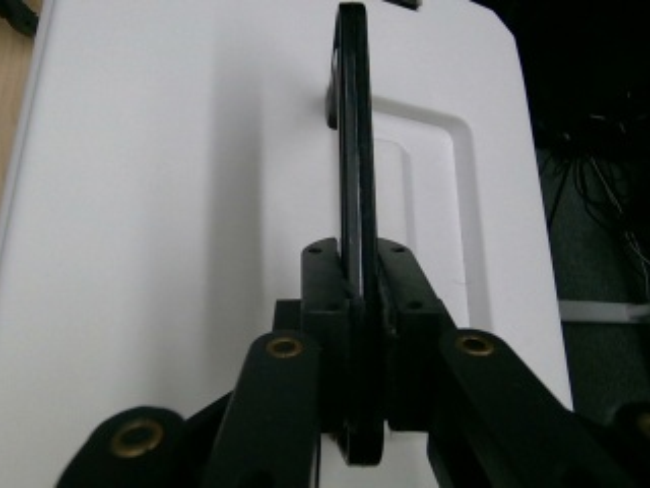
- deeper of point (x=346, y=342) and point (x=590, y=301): point (x=590, y=301)
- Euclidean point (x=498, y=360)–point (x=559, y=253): 161 centimetres
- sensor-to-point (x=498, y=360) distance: 7 centimetres
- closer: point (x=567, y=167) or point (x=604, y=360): point (x=604, y=360)
